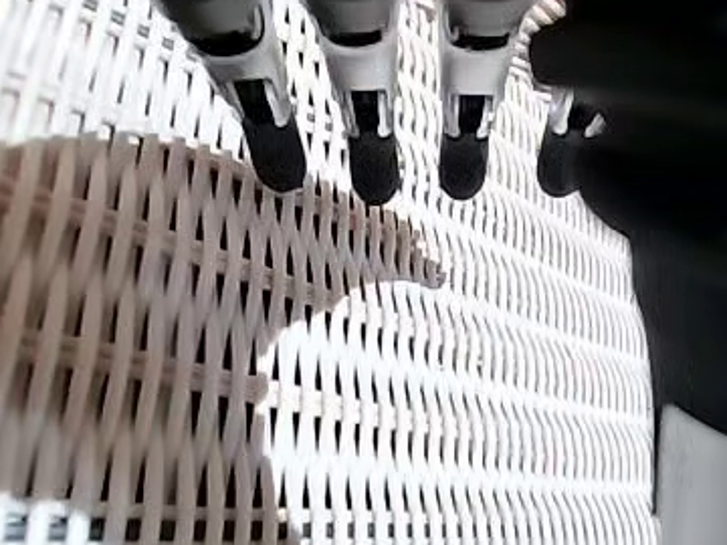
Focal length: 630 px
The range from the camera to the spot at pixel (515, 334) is 212 millimetres.
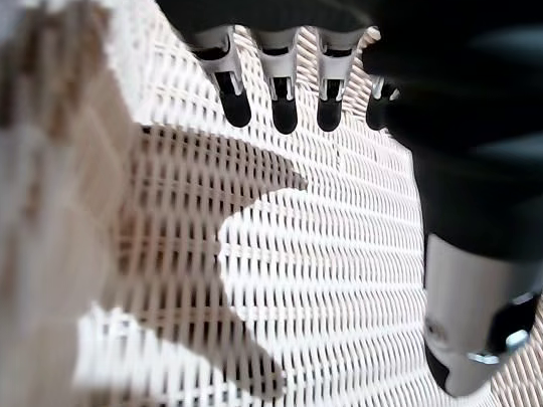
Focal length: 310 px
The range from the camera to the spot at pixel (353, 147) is 261 millimetres.
